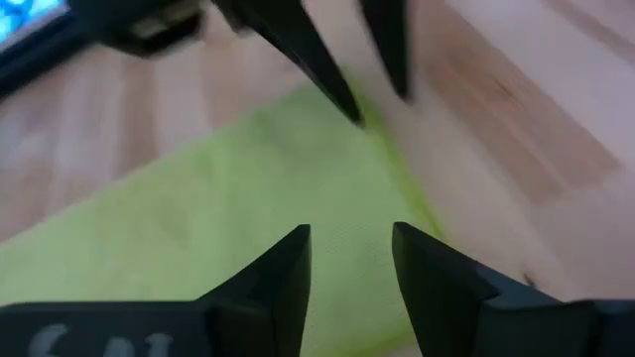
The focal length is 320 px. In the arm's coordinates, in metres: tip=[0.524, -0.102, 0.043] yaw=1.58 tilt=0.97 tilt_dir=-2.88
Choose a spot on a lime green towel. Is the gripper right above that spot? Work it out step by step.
Lime green towel: at (153, 242)
Spot straight below the gripper: (375, 272)
Error right in the image ~ -0.134 m
Error up in the image ~ 0.031 m
Image right, in the arm's axes = (cos(yaw), sin(yaw)) = (cos(1.58), sin(1.58)) = (-0.009, 1.000)
Image up, in the arm's axes = (-sin(yaw), cos(yaw)) = (-1.000, -0.009)
Move = error right * image right + error up * image up = -0.134 * (-0.009, 1.000) + 0.031 * (-1.000, -0.009) = (-0.030, -0.134) m
New position = tip + move = (0.524, -0.102) + (-0.030, -0.134) = (0.494, -0.236) m
Distance to move = sqrt((-0.030)**2 + (-0.134)**2) = 0.137 m
Lined up (within 0.02 m)? 0.137 >= 0.02, so no
